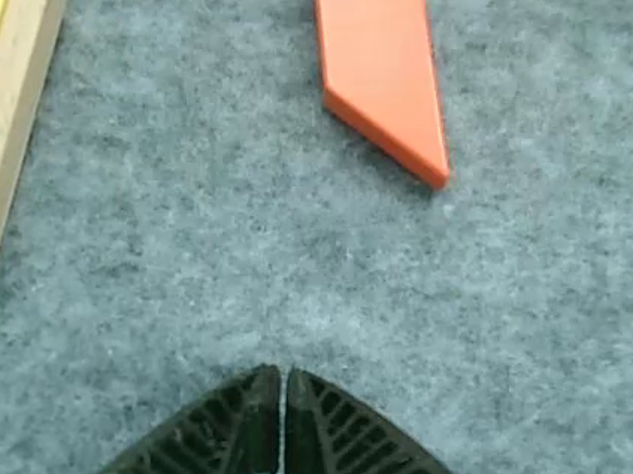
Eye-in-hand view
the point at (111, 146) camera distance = 16 cm
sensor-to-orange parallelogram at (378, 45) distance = 16 cm
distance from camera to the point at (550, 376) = 14 cm
